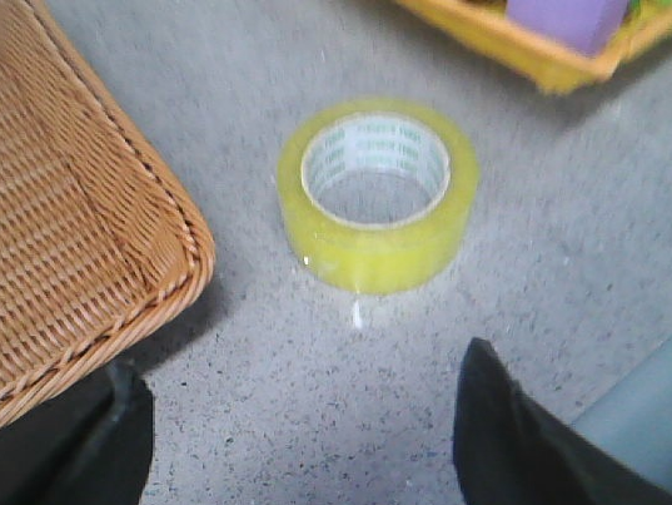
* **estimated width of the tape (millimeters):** 106
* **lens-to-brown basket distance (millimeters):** 367
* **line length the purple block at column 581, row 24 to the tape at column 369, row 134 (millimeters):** 146
